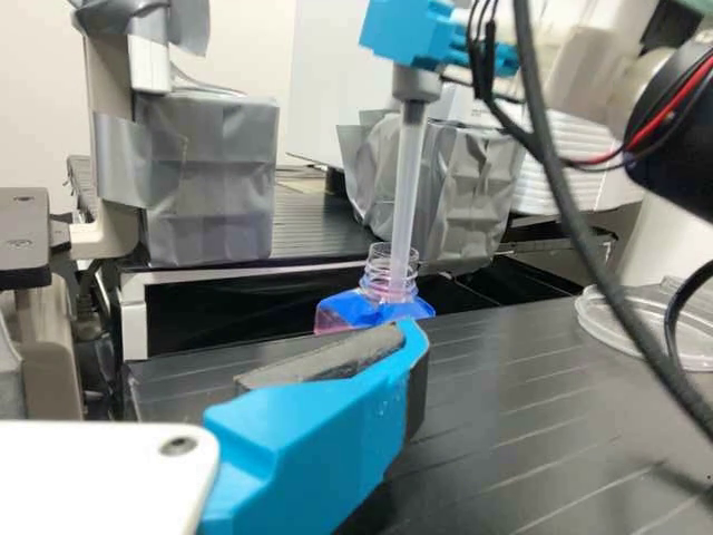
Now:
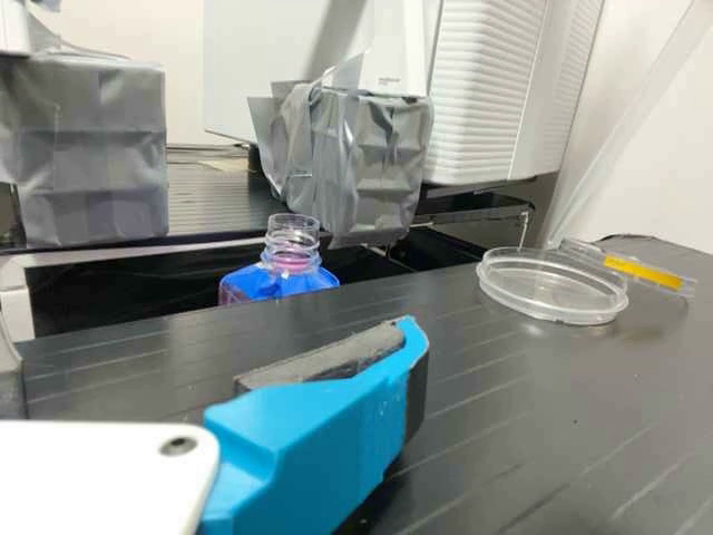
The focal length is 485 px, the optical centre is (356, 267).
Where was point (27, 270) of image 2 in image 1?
[147, 287]
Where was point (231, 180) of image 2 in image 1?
[312, 202]
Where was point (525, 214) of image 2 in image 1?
[607, 244]
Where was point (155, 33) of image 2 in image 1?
[239, 60]
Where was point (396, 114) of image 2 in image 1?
[490, 145]
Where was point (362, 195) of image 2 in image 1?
[451, 224]
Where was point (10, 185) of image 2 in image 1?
[141, 209]
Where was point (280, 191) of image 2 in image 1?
[363, 215]
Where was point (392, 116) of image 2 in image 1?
[486, 148]
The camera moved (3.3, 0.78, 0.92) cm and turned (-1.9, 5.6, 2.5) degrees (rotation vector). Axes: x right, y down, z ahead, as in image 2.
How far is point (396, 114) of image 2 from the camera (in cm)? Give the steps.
Match in image 1: (490, 145)
Lens distortion: small
Corrected for the turn = (490, 145) rotated by (1.9, -5.6, -2.5) degrees = (435, 126)
Disparity in x = 435 − 396 = 39 px
Pixels from centre = 435 − 356 = 79 px
Depth = (focal length × move right − pixels from centre × move ahead) / disparity = (485 × 3.3 − 79 × 0.92) / 39 = (1600.5 − 72.68) / 39 = 1527.82 / 39 = 39.2 cm
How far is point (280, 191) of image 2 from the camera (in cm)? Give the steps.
Match in image 1: (363, 215)
Lens distortion: small
Corrected for the turn = (363, 215) rotated by (1.9, -5.6, -2.5) degrees = (313, 199)
Disparity in x = 313 − 280 = 33 px
Pixels from centre = 313 − 356 = -43 px
Depth = (focal length × move right − pixels from centre × move ahead) / disparity = (485 × 3.3 − (-43) × 0.92) / 33 = (1600.5 − (-39.56)) / 33 = 1640.06 / 33 = 49.7 cm
